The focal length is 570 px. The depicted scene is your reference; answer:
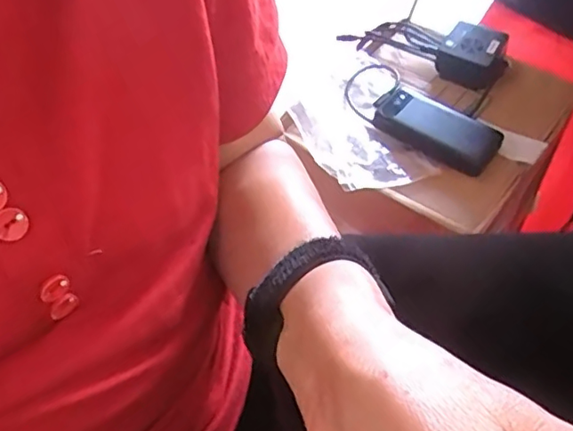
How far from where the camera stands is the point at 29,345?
23.6 centimetres

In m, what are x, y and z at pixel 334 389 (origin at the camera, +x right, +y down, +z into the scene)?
(0.014, 0.052, 0.169)

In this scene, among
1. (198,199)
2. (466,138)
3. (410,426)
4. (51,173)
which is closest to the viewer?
(410,426)

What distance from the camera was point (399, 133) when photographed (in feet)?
2.39

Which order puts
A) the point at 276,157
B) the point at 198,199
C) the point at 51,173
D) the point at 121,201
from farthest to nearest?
the point at 276,157
the point at 198,199
the point at 121,201
the point at 51,173

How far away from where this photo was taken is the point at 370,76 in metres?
0.80

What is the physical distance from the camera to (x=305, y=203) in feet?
0.97

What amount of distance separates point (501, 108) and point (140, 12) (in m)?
0.67

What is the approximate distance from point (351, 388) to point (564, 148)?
2.732ft

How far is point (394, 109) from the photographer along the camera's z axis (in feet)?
2.41

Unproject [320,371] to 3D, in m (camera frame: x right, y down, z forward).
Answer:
(0.011, 0.050, 0.183)

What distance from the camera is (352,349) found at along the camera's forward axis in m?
0.17

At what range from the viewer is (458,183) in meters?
0.70

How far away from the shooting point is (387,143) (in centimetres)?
73.0

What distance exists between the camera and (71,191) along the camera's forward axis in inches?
8.80

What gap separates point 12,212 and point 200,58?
0.345 ft

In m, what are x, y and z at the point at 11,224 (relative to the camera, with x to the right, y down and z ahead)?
(-0.104, 0.004, 0.214)

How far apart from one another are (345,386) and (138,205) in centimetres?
13.4

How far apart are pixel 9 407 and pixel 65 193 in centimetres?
9.4

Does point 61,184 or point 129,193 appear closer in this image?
point 61,184

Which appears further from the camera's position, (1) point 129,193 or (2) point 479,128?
(2) point 479,128

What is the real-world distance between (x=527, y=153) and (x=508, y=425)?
60.8cm

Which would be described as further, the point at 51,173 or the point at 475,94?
the point at 475,94
